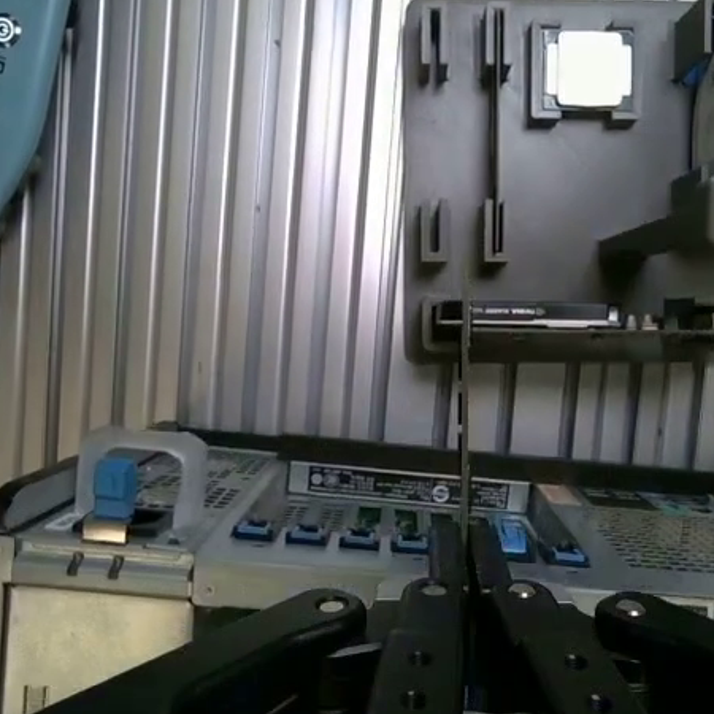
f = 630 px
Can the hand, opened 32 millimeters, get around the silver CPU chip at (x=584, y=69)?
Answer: Nope
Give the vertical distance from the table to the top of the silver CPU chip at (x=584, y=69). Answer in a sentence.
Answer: Its top is 23 millimeters up.
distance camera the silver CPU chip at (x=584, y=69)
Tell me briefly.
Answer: Approximately 356 millimeters.
